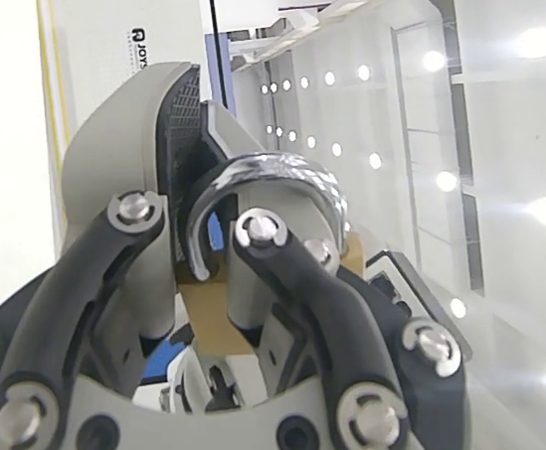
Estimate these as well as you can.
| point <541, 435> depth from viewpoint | 777 cm |
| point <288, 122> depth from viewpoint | 1087 cm |
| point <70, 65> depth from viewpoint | 290 cm |
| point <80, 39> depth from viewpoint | 285 cm |
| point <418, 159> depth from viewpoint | 850 cm |
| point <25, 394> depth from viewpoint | 8 cm |
